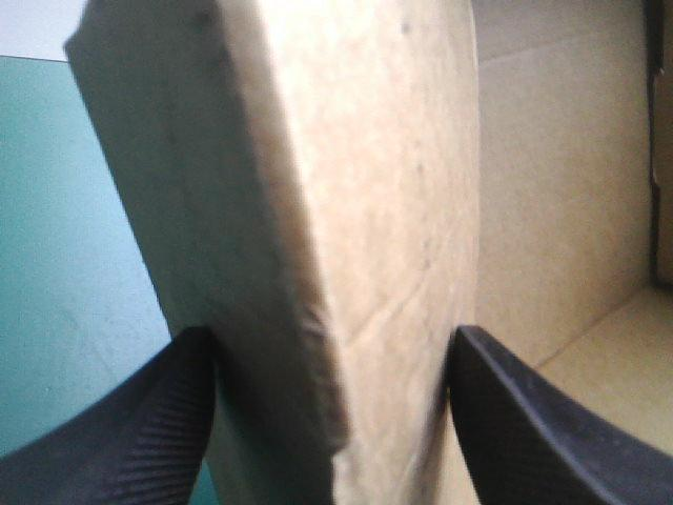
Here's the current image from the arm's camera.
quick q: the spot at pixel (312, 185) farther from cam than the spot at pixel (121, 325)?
No.
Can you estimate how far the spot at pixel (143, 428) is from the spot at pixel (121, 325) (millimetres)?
315
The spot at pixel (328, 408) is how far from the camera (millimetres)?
81
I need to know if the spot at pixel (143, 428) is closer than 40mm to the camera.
No.
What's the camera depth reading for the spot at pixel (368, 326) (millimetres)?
85
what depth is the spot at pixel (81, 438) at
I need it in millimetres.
73
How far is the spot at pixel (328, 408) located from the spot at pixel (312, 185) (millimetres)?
35
